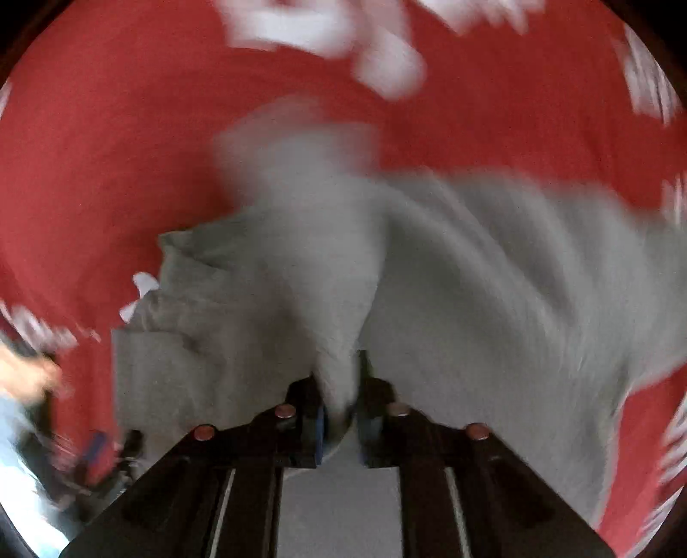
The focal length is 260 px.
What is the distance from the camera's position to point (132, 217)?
0.161 m

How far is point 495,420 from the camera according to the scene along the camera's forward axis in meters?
0.124

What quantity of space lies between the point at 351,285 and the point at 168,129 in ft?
0.509

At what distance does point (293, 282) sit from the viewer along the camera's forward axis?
190 mm

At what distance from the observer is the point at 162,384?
200 millimetres

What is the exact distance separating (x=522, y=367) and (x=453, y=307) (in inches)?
2.38

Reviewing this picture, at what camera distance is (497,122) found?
0.130 meters

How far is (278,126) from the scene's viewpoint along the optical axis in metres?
0.131

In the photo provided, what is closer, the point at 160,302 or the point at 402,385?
the point at 402,385

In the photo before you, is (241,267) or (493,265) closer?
(493,265)

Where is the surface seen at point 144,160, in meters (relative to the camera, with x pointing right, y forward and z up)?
(-0.124, 0.122, 0.084)

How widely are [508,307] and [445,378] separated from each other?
0.059 metres

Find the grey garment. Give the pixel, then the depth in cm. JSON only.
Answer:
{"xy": [472, 279], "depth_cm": 14.9}

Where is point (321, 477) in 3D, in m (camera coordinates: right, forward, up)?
(-0.010, 0.149, -0.129)

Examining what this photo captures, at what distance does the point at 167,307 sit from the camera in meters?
0.226

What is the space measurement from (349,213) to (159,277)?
0.716ft

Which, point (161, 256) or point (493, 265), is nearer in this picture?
point (493, 265)

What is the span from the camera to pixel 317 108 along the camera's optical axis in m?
0.125
